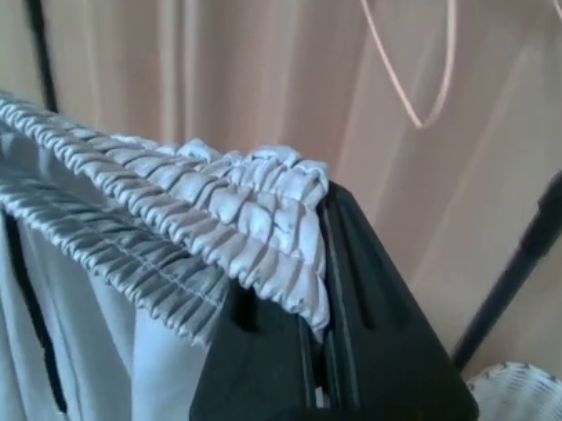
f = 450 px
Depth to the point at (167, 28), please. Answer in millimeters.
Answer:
around 700 millimeters
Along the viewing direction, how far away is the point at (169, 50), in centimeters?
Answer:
around 72.3 centimeters
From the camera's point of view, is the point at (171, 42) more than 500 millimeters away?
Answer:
yes
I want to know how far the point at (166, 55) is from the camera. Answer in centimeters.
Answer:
around 73.1 centimeters
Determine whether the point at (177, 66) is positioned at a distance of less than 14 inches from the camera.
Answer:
no
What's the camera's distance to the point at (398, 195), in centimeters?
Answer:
around 72.1 centimeters
